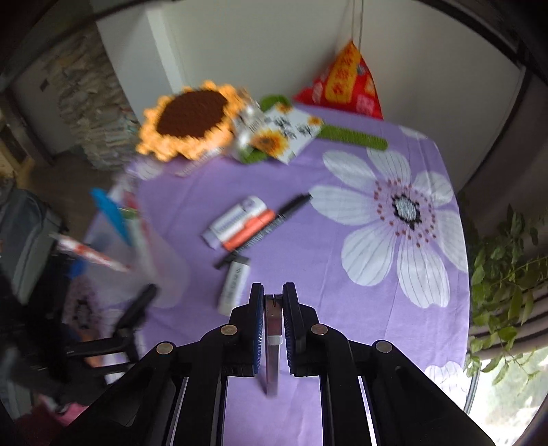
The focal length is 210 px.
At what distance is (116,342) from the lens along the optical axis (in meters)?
0.108

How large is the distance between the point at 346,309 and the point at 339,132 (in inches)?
9.89

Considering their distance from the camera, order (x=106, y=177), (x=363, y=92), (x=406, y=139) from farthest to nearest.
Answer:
1. (x=106, y=177)
2. (x=363, y=92)
3. (x=406, y=139)

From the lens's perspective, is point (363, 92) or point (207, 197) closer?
point (207, 197)

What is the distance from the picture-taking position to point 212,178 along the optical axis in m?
0.283

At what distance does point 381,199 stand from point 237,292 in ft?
0.691

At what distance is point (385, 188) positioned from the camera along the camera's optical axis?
0.255 m

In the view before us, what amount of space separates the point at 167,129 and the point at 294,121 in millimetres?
197

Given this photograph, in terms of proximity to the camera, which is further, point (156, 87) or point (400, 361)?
point (156, 87)

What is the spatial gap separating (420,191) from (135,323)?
0.369m

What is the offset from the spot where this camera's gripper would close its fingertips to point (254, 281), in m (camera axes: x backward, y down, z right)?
(-0.083, 0.012, -0.019)

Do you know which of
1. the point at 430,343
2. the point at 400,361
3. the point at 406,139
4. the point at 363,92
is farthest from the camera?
the point at 363,92

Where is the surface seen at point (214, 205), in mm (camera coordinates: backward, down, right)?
(-261, -37, -74)

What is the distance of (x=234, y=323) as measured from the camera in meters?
0.087

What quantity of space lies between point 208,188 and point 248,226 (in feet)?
0.307

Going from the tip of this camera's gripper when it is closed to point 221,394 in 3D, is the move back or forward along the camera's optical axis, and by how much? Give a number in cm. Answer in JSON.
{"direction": "back", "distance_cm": 7.5}

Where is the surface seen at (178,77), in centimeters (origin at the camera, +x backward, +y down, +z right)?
(-49.1, -50.5, -30.1)

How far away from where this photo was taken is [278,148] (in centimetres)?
26.8

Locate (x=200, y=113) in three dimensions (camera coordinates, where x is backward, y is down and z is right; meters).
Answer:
(-0.270, -0.183, -0.108)

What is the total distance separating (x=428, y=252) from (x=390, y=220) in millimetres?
66

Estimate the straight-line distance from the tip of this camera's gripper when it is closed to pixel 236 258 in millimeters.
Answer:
100

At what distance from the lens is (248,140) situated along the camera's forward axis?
25.9 centimetres

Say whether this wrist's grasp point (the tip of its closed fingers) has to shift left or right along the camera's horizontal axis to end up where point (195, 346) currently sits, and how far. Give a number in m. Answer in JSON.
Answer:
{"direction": "left", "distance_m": 0.032}

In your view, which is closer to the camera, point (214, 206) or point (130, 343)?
point (130, 343)

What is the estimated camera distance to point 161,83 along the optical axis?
47.2cm

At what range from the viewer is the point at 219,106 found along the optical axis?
28.8cm

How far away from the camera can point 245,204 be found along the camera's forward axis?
23.8cm
